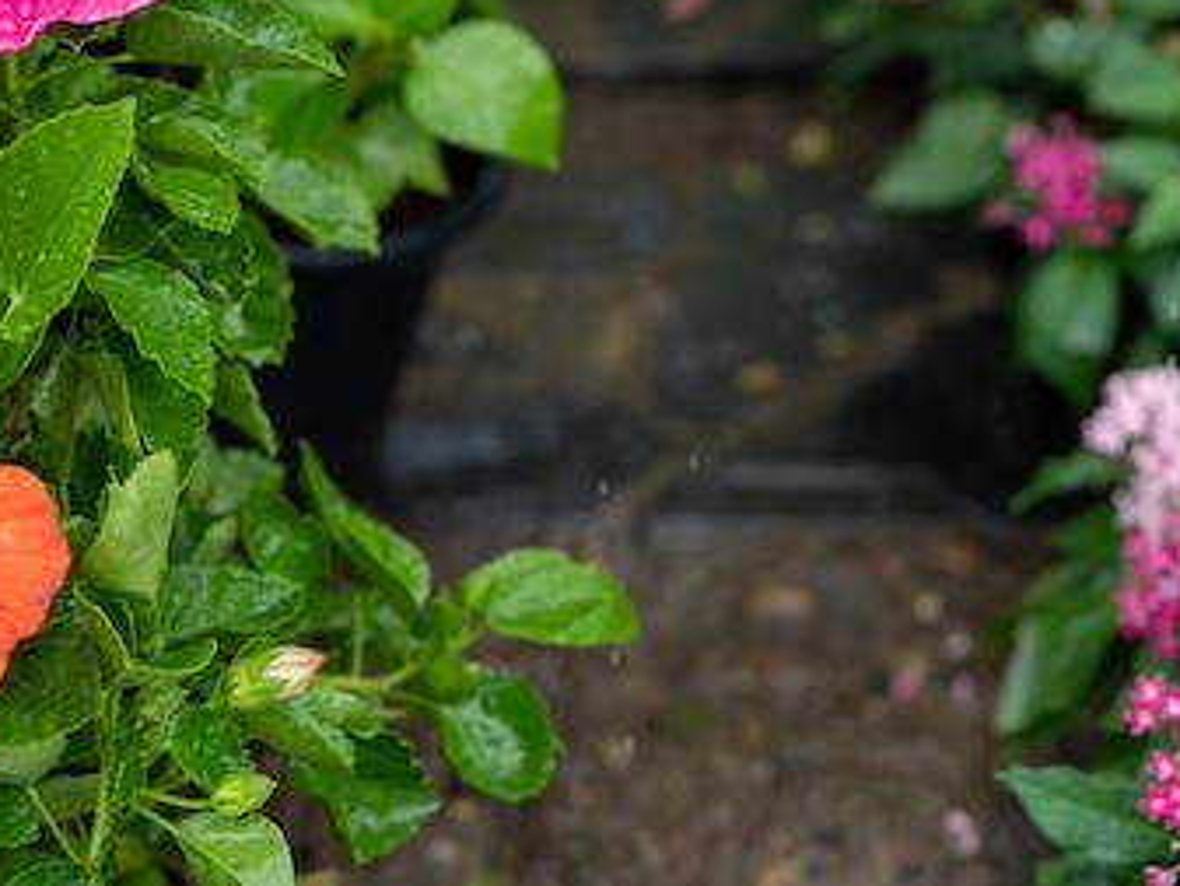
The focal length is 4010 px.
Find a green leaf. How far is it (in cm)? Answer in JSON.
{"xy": [26, 225], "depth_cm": 119.1}
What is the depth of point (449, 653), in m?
1.387
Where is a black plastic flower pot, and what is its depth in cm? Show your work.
Location: (365, 330)
Endpoints: (295, 443), (467, 159)
Apparent size = √((467 - 295)² + (443 - 159)²) = 332 px
Physical size ≈ 14.1 cm
Depth = focal length × physical size / apparent size = 4010 × 14.1 / 332 = 170.3 cm
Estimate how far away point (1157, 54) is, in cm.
190.2
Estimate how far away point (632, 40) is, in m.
2.255
